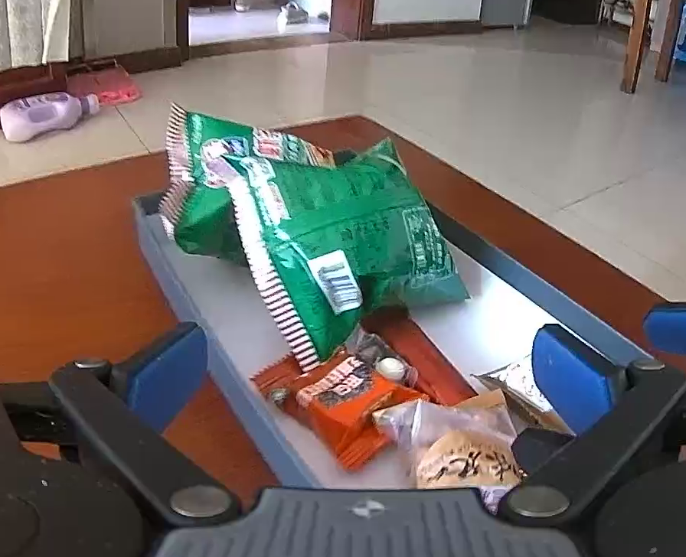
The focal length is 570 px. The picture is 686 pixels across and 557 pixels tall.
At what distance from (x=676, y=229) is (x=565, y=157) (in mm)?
458

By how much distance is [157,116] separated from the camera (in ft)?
5.67

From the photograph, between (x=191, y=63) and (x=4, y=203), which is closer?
(x=4, y=203)

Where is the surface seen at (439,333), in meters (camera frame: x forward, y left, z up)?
(0.320, -0.053, -0.031)

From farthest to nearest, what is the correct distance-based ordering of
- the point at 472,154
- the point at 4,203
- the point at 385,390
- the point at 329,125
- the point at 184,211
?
1. the point at 472,154
2. the point at 329,125
3. the point at 4,203
4. the point at 184,211
5. the point at 385,390

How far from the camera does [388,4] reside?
266.1 cm

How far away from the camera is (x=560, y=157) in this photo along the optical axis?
1700mm

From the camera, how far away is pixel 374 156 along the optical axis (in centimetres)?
30.9

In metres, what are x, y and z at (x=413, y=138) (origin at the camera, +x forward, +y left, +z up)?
(1.739, -0.216, 0.433)

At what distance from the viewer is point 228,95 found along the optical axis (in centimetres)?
195.0

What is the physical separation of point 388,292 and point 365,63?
2269mm

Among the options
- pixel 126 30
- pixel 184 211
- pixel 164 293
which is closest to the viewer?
pixel 184 211

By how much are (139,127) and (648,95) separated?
2.27 meters

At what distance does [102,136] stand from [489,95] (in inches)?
57.13

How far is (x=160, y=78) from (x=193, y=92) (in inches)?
8.96

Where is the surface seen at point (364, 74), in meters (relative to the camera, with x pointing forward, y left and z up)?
(2.226, -0.084, 0.820)

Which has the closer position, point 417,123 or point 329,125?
point 329,125

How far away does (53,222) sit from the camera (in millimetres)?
393

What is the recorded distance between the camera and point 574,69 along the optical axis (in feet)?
8.64

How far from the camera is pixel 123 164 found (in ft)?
1.56

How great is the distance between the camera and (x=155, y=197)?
355 millimetres

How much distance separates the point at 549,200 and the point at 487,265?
1232 millimetres

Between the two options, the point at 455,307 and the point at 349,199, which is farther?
the point at 455,307
